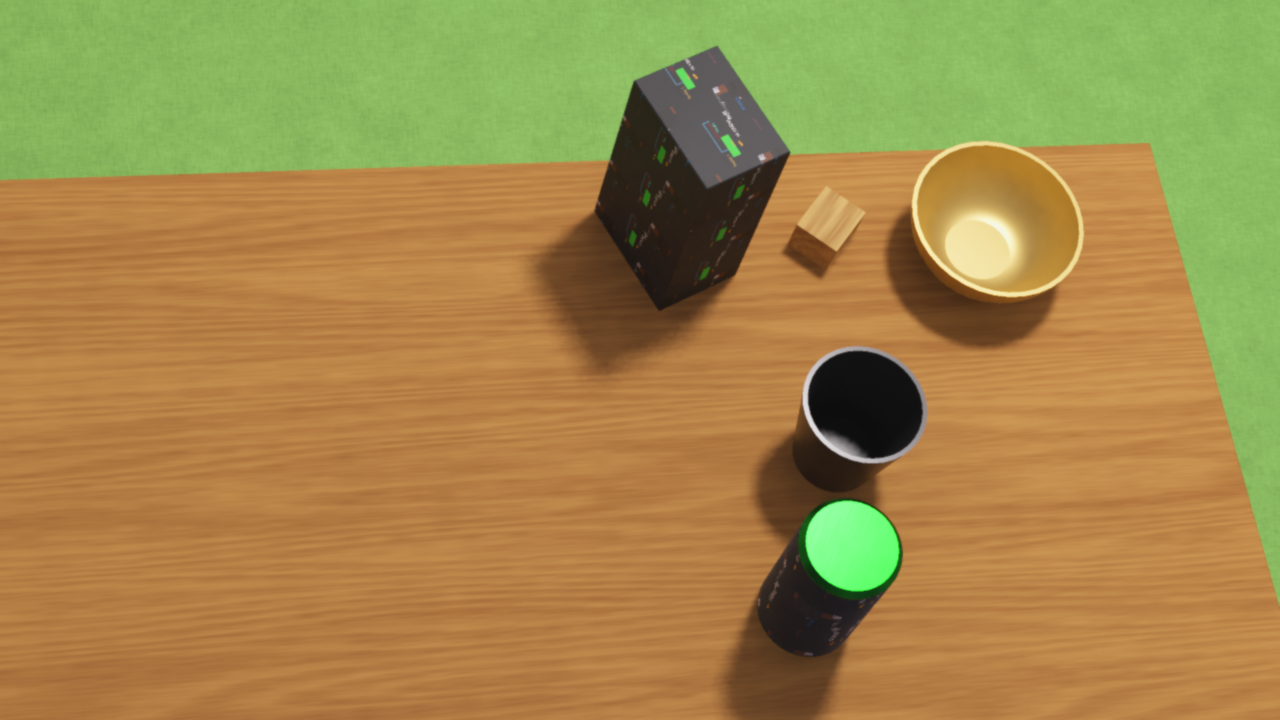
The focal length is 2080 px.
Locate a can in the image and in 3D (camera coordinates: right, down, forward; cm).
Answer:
(829, 577), at (11.4, 13.1, 125.6)

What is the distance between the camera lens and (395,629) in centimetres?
132.3

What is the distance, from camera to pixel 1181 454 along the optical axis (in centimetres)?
147.8

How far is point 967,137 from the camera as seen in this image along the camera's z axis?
253.3 centimetres

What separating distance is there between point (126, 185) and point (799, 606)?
0.54m

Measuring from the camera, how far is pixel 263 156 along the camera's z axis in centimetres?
235.4

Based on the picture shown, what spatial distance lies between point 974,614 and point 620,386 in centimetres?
28.4

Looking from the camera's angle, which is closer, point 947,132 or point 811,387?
point 811,387

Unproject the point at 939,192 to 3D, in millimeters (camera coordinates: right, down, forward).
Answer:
(218, -122, 1517)

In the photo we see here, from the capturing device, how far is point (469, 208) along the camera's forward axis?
57.71 inches

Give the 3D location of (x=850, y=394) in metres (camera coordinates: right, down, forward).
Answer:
(0.143, 0.023, 1.417)

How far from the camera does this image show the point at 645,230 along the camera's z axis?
4.647 feet

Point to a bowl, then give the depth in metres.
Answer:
(995, 222), 1.531 metres

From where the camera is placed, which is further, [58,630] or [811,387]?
[811,387]

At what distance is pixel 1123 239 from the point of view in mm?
1550

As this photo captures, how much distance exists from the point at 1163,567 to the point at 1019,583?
0.351ft

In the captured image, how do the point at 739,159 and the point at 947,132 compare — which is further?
the point at 947,132

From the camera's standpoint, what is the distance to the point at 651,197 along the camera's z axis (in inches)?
54.52

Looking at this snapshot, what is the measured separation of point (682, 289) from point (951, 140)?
1160mm
